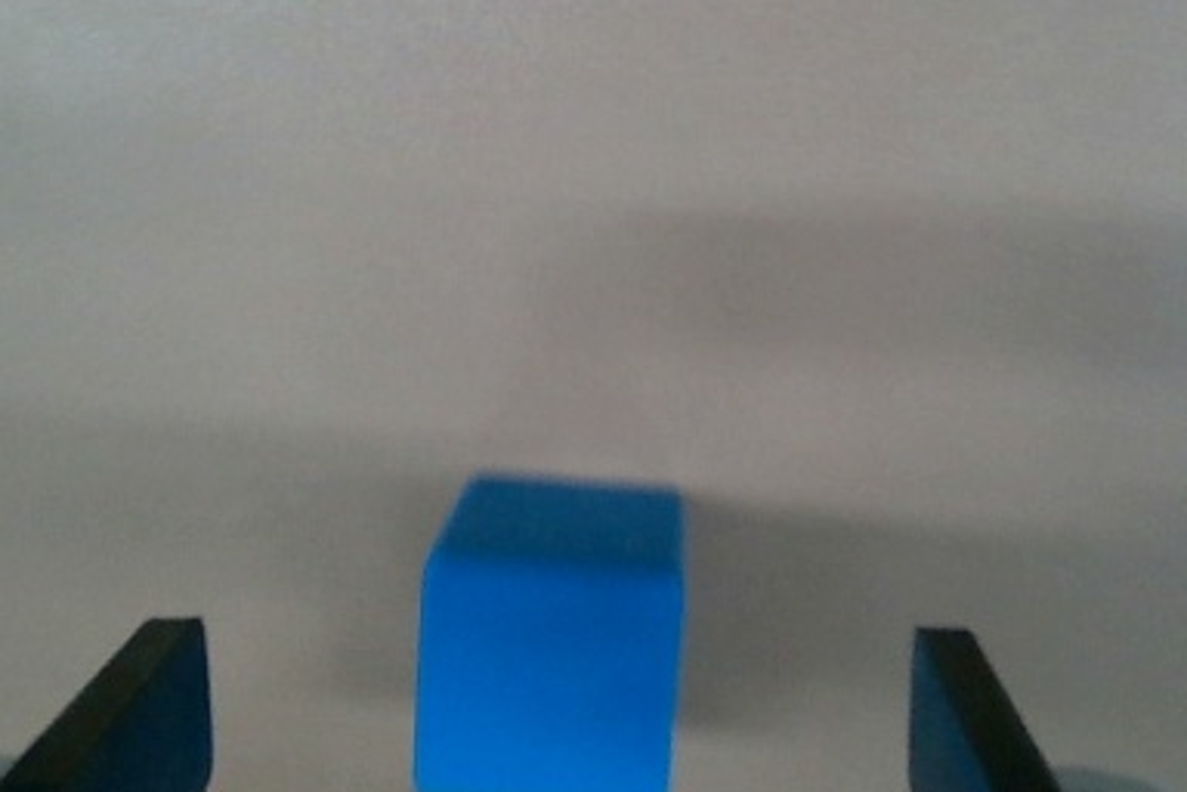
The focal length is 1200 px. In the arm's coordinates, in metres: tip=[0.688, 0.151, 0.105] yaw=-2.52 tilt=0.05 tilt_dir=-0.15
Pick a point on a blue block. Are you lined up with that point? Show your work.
Blue block: at (551, 648)
Where the gripper would land: (612, 454)
Error right in the picture: about -0.010 m
Error up in the picture: about -0.024 m
Picture right, in the arm's axes = (cos(yaw), sin(yaw)) = (cos(-2.52), sin(-2.52)) = (-0.813, -0.582)
Picture up, in the arm's axes = (-sin(yaw), cos(yaw)) = (0.582, -0.813)
Move = error right * picture right + error up * picture up = -0.010 * (-0.813, -0.582) + (-0.024) * (0.582, -0.813) = (-0.006, 0.025) m
Goal = tip + move = (0.688, 0.151) + (-0.006, 0.025) = (0.682, 0.176) m
Distance to move = sqrt((-0.006)^2 + 0.025^2) = 0.026 m
Lined up (within 0.02 m)? 0.026 >= 0.02, so no
